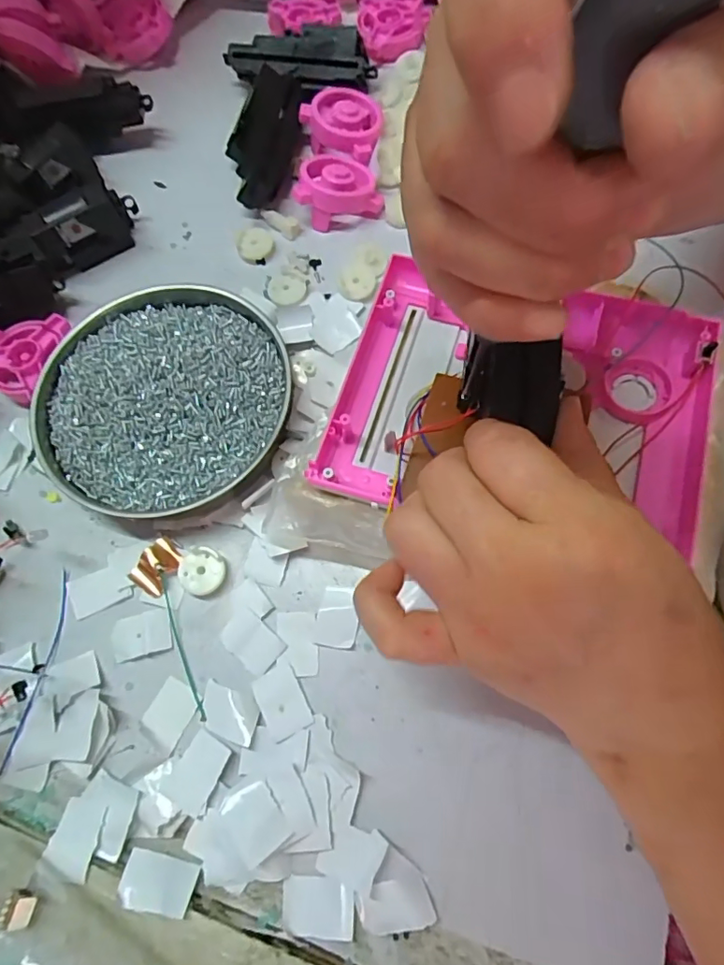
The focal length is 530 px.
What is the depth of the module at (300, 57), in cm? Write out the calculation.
Endpoints: (224, 57), (368, 58)
True size ≈ 9.9 cm
Size in the image = √((368 - 224)² + (58 - 57)²) = 144 px
Depth = focal length × true size / size in the image = 530 × 9.9 / 144 = 36.4 cm
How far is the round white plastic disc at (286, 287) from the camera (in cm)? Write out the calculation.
Endpoints: (266, 290), (307, 290)
True size ≈ 2.5 cm
Size in the image = 307 - 266 = 41 px
Depth = focal length × true size / size in the image = 530 × 2.5 / 41 = 32.3 cm
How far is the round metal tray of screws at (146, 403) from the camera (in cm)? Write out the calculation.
Endpoints: (31, 403), (292, 403)
True size ≈ 14.3 cm
Size in the image = 292 - 31 = 261 px
Depth = focal length × true size / size in the image = 530 × 14.3 / 261 = 29.0 cm
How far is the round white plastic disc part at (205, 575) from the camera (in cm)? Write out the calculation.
Endpoints: (202, 546), (202, 598)
True size ≈ 2.6 cm
Size in the image = 598 - 546 = 52 px
Depth = focal length × true size / size in the image = 530 × 2.6 / 52 = 26.5 cm
